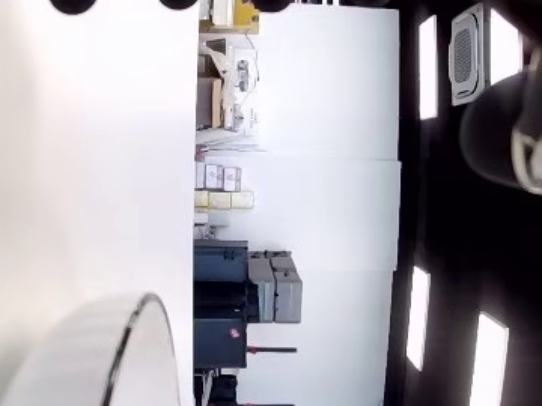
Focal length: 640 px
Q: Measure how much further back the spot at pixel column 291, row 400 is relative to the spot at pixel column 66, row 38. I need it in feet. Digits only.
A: 12.2
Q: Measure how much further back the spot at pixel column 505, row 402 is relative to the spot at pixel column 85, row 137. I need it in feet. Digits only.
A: 8.2
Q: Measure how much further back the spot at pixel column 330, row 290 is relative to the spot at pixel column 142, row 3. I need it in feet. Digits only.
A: 11.8
